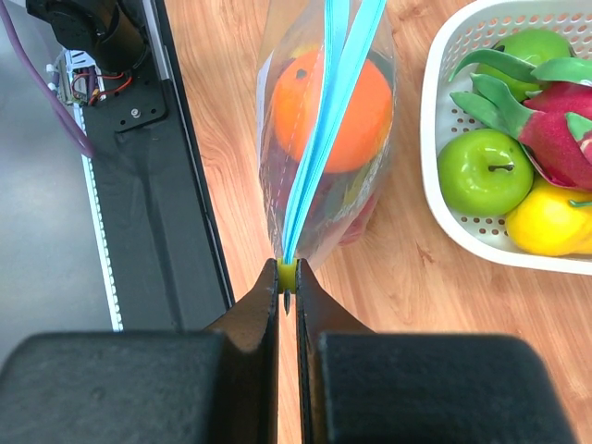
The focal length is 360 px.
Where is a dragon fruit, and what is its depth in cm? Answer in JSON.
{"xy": [551, 124], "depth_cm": 25.4}
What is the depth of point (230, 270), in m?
0.389
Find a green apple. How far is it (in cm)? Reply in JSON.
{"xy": [486, 171], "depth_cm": 30.2}
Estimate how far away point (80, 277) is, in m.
0.406
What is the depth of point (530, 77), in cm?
28.1
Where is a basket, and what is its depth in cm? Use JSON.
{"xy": [486, 20], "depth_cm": 32.2}
